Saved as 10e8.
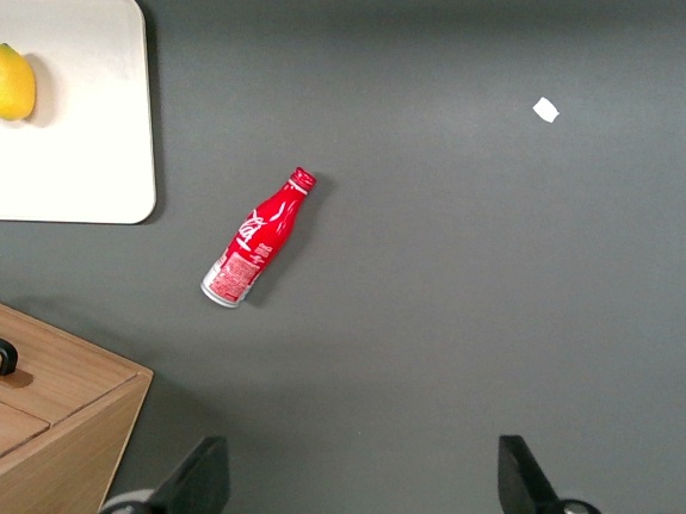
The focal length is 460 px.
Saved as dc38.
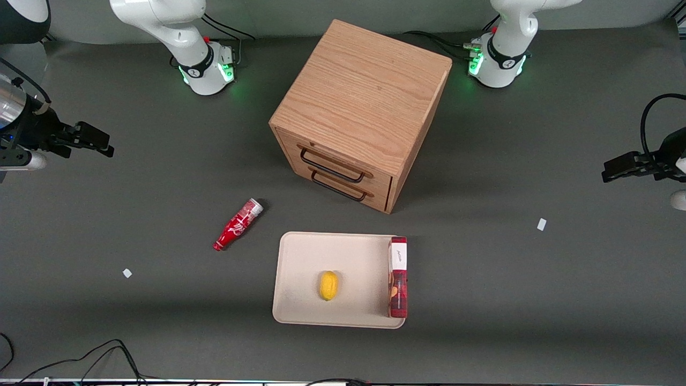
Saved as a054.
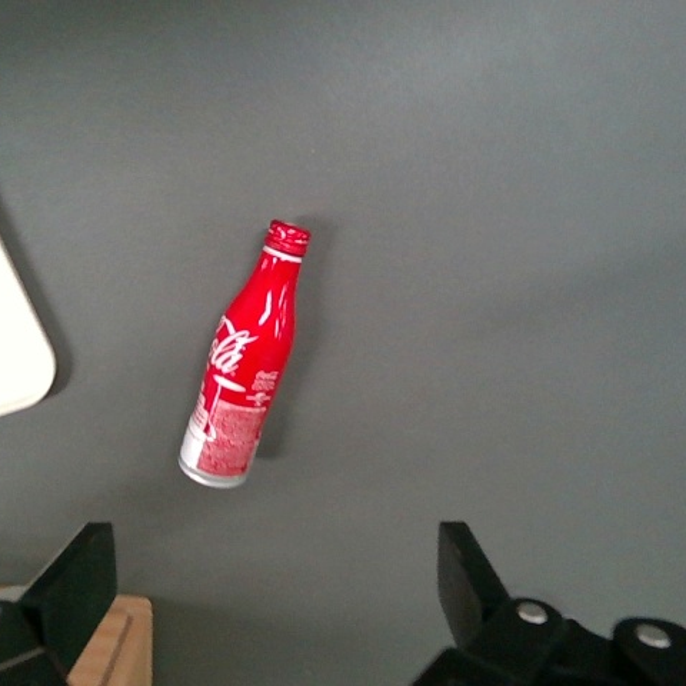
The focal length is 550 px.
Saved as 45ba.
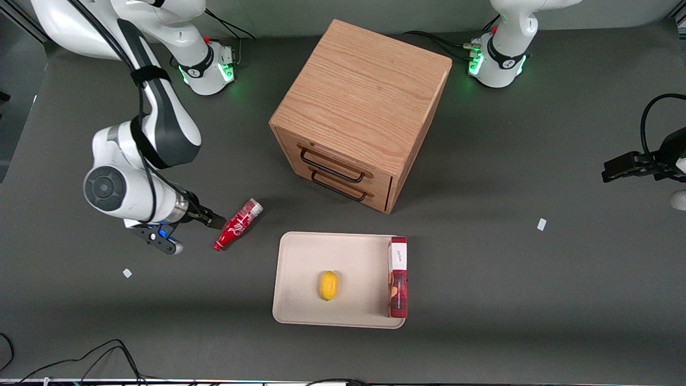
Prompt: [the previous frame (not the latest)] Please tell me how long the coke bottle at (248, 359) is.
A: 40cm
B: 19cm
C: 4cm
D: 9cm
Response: B

